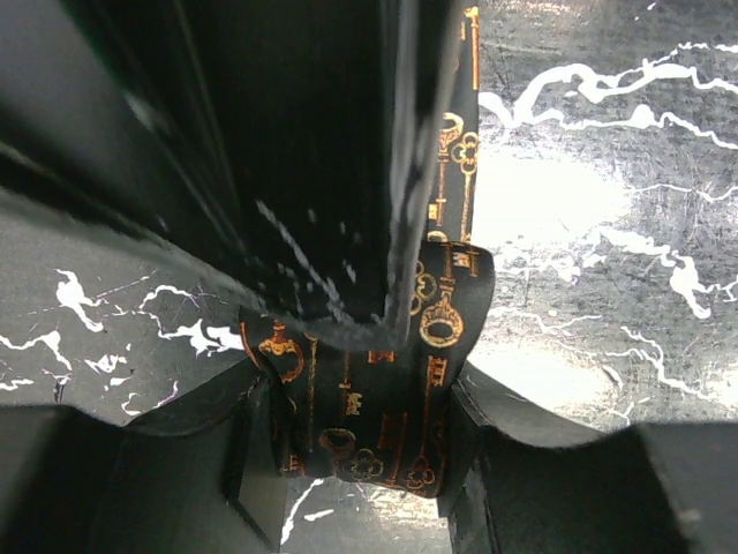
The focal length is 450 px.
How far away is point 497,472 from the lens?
0.07 m

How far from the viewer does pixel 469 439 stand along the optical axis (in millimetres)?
87

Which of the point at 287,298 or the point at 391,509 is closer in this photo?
the point at 287,298

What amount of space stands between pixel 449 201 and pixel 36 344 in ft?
0.49

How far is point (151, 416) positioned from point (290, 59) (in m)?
0.06

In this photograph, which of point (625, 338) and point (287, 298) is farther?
point (625, 338)

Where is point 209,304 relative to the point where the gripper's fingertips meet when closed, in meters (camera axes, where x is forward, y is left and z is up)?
(0.004, 0.053, 0.011)

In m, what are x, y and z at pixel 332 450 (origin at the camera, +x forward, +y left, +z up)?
(0.108, 0.009, -0.041)

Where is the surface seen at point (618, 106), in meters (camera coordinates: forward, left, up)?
(0.143, -0.080, 0.056)

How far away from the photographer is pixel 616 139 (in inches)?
5.69

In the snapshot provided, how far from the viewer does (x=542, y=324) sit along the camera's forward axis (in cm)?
15.5

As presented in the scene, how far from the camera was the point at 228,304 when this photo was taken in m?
0.15

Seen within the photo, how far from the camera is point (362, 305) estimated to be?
0.07 m

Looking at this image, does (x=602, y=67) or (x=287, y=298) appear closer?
(x=287, y=298)

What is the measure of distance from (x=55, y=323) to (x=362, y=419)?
120 mm

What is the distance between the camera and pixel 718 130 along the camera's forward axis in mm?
144

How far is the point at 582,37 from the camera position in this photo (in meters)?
0.14

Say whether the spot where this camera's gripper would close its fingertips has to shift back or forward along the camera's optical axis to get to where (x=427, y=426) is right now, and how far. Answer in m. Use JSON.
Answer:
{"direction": "back", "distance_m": 0.043}

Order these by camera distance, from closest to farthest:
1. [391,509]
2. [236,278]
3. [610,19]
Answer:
[236,278]
[610,19]
[391,509]

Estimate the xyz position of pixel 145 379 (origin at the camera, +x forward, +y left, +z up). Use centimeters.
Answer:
(15.8, 7.9, -3.5)

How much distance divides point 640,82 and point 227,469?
16.0 cm

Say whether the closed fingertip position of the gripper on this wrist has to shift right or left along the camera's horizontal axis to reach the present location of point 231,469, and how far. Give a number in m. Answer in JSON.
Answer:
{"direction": "left", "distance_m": 0.020}

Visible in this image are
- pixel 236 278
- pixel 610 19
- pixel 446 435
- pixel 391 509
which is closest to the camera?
pixel 236 278

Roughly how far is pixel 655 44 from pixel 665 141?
3.0 centimetres

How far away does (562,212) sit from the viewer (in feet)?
0.49

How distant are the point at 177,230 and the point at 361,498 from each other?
0.458 ft

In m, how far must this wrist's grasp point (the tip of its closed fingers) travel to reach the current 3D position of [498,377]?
0.05
